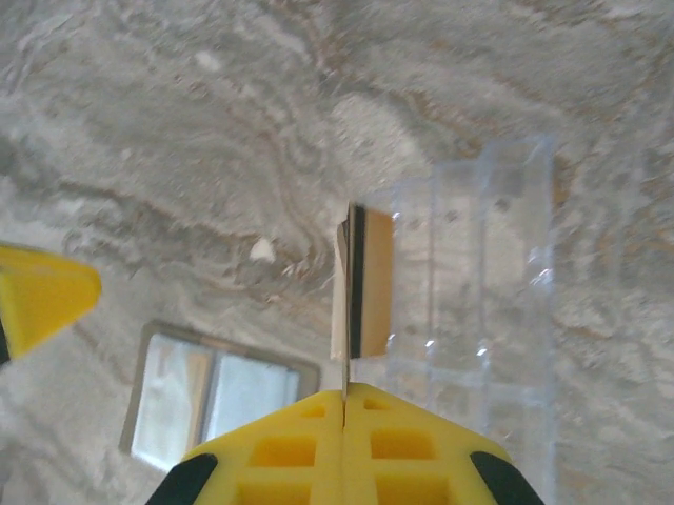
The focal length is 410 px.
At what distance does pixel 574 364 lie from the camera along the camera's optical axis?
8.84 inches

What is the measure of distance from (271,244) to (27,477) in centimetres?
32.2

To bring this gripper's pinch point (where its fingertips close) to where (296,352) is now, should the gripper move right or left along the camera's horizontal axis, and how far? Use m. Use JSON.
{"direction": "left", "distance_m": 0.030}

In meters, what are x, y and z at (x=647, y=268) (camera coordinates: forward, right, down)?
(0.218, 0.165, 0.008)

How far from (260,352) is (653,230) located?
25.4 cm

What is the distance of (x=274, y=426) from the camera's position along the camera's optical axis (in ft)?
0.239

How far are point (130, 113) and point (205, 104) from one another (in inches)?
3.51

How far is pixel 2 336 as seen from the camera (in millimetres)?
154

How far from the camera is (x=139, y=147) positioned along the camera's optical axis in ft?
1.219

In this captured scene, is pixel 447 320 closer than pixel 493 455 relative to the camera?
No

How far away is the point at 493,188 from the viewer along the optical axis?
253 mm

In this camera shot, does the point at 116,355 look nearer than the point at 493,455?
No

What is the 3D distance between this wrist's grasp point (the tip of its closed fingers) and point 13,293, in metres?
0.141

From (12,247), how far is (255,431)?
0.628 feet

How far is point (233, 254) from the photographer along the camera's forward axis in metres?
0.319

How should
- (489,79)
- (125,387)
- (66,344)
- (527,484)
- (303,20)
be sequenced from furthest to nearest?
(66,344) > (125,387) > (303,20) > (489,79) > (527,484)

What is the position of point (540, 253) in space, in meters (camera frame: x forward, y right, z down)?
(0.238, 0.118, 0.000)

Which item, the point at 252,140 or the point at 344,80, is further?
the point at 252,140

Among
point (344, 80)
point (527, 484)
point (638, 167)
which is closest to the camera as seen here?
point (527, 484)

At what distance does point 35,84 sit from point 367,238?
43.8 centimetres

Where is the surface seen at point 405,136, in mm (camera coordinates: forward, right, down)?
(278, 46, -79)

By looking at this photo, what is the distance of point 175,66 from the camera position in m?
0.367

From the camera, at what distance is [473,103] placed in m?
0.264

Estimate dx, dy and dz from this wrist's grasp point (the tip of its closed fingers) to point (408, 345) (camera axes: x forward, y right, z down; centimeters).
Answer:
(16.7, 4.3, 2.3)

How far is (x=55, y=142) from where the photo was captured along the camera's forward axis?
1.371 ft

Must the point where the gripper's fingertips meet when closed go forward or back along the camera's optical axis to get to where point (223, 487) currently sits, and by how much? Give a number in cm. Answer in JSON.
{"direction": "back", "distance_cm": 3.7}

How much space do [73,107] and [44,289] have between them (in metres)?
0.333
